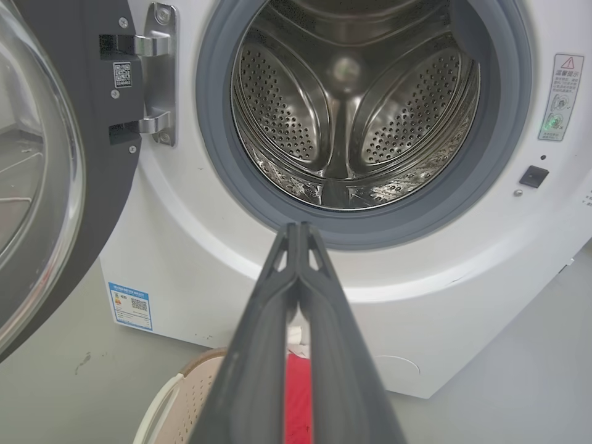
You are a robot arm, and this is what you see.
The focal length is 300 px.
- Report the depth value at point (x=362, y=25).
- It's 58.3 cm away.
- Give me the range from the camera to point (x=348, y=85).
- It's roughly 65.5 cm from the lens.
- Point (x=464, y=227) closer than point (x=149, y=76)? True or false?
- false
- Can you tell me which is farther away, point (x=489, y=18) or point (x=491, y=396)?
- Point (x=491, y=396) is the more distant one.
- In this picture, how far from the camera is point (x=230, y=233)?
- Its depth is about 42.8 cm.
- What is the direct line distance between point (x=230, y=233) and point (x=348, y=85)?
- About 43.9 cm, straight-line.
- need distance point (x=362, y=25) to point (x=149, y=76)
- Approximately 45.8 cm.
